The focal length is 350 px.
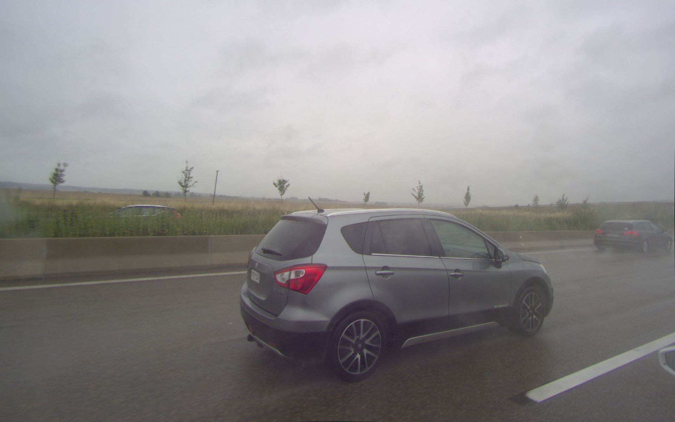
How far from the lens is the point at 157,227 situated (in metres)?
9.45

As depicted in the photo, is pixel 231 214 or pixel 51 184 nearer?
pixel 231 214

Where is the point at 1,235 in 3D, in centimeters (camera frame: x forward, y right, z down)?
(774, -757, 48)

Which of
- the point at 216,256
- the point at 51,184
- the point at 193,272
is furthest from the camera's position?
the point at 51,184

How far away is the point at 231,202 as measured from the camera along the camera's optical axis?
31.6 meters

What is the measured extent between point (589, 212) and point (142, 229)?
2402 centimetres

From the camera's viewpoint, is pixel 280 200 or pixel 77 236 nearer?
pixel 77 236

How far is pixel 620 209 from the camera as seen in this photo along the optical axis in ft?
77.5

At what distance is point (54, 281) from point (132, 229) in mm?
1951

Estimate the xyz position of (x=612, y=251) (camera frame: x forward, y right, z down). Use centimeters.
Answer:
(1433, 1130, 153)

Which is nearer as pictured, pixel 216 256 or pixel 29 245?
pixel 216 256

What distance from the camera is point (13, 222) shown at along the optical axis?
799 centimetres

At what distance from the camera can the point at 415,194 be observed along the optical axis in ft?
154

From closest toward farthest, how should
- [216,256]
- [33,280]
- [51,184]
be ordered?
1. [216,256]
2. [33,280]
3. [51,184]

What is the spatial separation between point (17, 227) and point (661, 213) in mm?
40622

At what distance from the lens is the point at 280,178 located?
118 feet

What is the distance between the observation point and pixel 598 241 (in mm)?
14651

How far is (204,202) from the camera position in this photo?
3062 cm

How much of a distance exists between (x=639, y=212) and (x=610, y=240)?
1560 centimetres

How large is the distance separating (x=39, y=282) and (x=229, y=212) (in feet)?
15.6

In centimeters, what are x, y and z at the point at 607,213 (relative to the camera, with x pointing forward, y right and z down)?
(2224, 1717, -3)

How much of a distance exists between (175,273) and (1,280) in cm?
767

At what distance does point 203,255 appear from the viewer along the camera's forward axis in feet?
9.21
